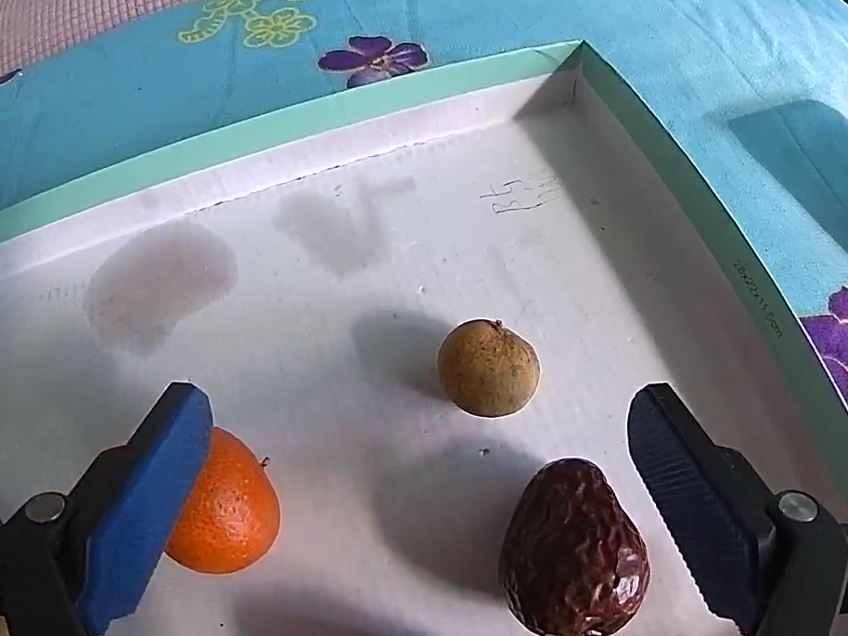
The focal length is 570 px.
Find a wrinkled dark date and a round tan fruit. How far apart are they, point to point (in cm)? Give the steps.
Wrinkled dark date: at (573, 563), depth ≈ 10.3 cm
Round tan fruit: at (490, 369), depth ≈ 13.7 cm
Gap in the image plane ≈ 3.9 cm
Depth gap = 13.7 - 10.3 = 3.4 cm
Distance = sqrt(gap in the image plane^2 + depth gap^2) = sqrt(3.9^2 + 3.4^2) = 5.2 cm
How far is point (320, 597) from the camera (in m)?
0.126
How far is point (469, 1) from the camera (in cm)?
27.0
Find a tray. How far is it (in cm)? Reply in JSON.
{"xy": [659, 145], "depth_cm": 17.6}
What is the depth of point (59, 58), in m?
0.279
